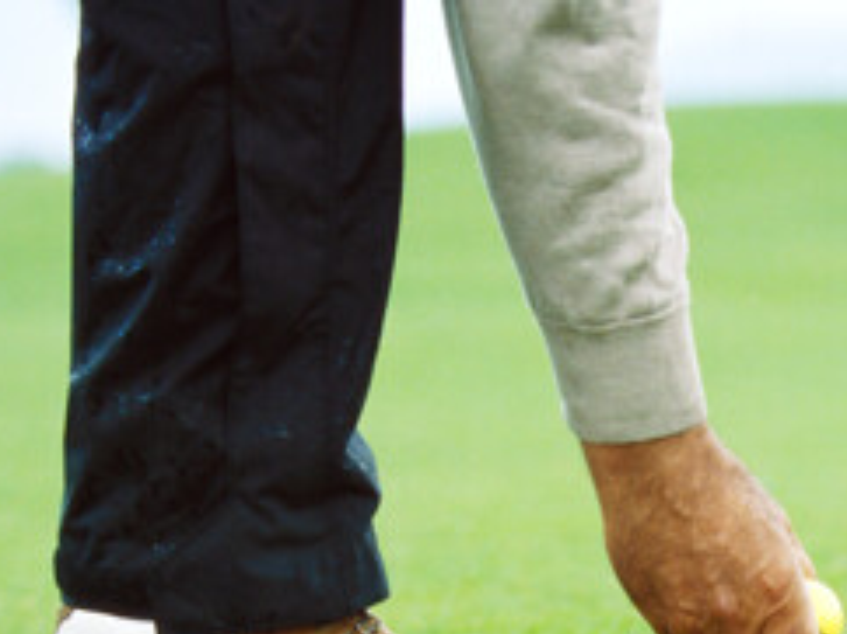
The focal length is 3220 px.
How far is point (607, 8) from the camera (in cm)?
160.5
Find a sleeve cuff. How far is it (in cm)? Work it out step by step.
Pixel: (628, 380)
Opposite edges: (554, 373), (698, 383)
Apparent size = √((698 - 554)² + (383 - 373)²) = 144 px
Physical size ≈ 7.4 cm
Depth = focal length · physical size / apparent size = 3220 · 7.4 / 144 = 165.5 cm
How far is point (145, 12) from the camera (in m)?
1.663
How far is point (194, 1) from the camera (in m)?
1.661
